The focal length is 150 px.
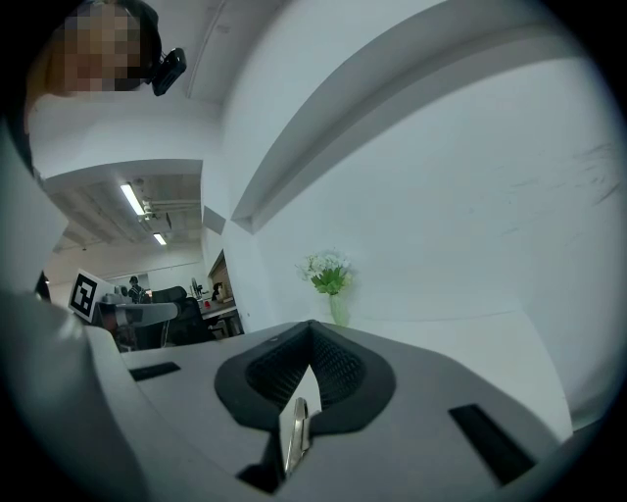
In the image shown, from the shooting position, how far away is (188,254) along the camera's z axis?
4.920m

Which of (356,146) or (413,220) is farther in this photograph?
(356,146)

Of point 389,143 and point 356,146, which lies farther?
point 356,146

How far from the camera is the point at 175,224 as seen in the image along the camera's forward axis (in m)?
3.636

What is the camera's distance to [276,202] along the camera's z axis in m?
0.836

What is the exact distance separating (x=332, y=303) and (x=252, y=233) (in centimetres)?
93.7

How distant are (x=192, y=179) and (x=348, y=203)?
351.8 cm

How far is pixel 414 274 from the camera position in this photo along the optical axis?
370 mm

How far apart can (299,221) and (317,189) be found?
7.28 inches

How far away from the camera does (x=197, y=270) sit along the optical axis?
503.8 centimetres

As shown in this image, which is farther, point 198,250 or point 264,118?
point 198,250

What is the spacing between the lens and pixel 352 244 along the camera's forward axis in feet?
1.679

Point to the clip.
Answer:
[296,432]

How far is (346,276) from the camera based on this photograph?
0.493m

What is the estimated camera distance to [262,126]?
555mm

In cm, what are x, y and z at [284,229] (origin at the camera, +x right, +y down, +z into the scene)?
(-15.8, -11.0, 81.3)

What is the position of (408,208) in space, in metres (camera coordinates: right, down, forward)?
(0.261, -0.113, 0.358)

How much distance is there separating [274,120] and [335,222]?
1.596 ft
